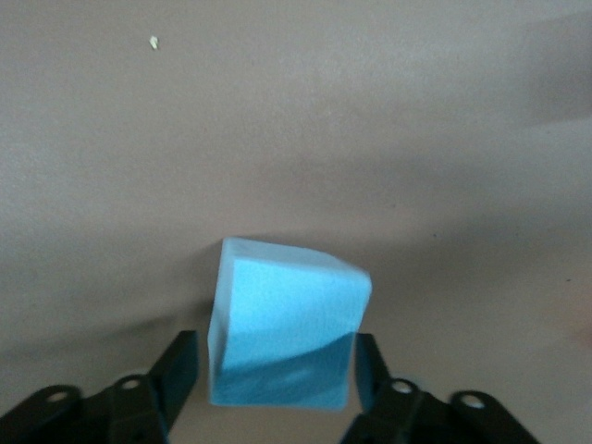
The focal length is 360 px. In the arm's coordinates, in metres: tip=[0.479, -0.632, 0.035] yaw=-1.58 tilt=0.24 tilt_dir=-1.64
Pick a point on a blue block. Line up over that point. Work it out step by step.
Blue block: at (286, 326)
Spot straight below the gripper: (276, 361)
Offset right in the picture ≈ 0.002 m
Offset up in the picture ≈ 0.021 m
Picture right, in the arm's axes = (cos(yaw), sin(yaw)) = (cos(-1.58), sin(-1.58)) = (-0.009, -1.000)
Picture up, in the arm's axes = (-sin(yaw), cos(yaw)) = (1.000, -0.009)
Move = offset right · picture right + offset up · picture up = 0.002 · (-0.009, -1.000) + 0.021 · (1.000, -0.009) = (0.021, -0.002) m
New position = tip + move = (0.479, -0.632) + (0.021, -0.002) = (0.500, -0.634) m
Length of the move = √(0.021² + (-0.002)²) = 0.021 m
Lined up to begin with (within 0.02 m)? 0.021 ≥ 0.02, so no
